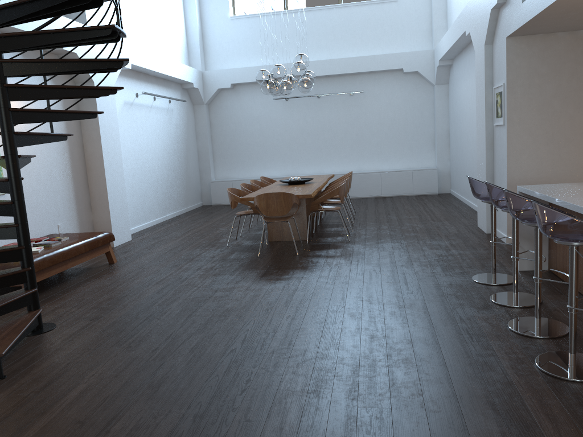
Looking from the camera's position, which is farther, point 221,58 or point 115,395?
point 221,58

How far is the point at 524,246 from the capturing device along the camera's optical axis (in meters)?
5.06

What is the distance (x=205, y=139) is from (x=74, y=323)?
29.1 feet

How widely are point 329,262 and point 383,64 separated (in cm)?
736

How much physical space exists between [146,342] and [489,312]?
269 cm

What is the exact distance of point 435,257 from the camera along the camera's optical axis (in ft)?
19.3

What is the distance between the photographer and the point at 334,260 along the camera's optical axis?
19.9 feet

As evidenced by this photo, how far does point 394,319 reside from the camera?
157 inches

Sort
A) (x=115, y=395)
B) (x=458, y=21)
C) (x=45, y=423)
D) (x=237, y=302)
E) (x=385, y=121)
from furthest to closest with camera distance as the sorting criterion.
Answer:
(x=385, y=121) > (x=458, y=21) > (x=237, y=302) > (x=115, y=395) > (x=45, y=423)

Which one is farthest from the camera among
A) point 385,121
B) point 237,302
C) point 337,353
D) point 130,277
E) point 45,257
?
point 385,121

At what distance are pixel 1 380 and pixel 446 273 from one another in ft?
13.1

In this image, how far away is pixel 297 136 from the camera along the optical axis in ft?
41.8

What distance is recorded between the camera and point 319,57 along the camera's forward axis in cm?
1235

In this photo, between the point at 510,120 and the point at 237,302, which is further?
the point at 510,120

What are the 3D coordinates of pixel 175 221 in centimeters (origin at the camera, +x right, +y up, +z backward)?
(-242, -5, -1049)

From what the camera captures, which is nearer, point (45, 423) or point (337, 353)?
point (45, 423)

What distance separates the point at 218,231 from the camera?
882 centimetres

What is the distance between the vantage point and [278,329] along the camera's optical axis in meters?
3.94

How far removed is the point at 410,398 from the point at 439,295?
1869mm

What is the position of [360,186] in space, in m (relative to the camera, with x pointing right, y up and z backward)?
(1.68, 0.78, -12.23)

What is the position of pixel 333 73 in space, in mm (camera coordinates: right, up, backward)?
(1000, 3478, -12071)

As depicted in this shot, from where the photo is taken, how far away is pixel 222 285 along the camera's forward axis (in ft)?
17.5

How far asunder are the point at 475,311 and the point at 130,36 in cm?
820
